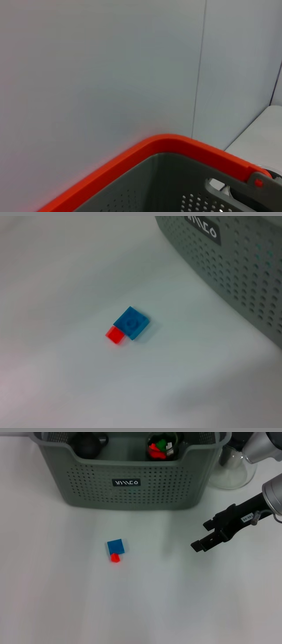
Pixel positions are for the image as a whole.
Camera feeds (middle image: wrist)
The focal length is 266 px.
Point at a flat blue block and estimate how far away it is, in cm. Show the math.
Location: (131, 322)
Edges: (122, 314), (142, 331)
Size in pixels = √((142 − 122)² + (331 − 314)²) = 26 px
Real size ≈ 3.4 cm
Depth = focal length × real size / size in pixels = 266 × 3.4 / 26 = 34.8 cm
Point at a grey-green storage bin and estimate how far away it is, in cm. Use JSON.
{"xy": [246, 273], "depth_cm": 21.9}
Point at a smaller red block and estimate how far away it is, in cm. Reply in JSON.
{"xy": [115, 334], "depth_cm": 32.4}
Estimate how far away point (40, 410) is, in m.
0.318
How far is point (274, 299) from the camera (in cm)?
20.8
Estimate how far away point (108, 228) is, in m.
0.441
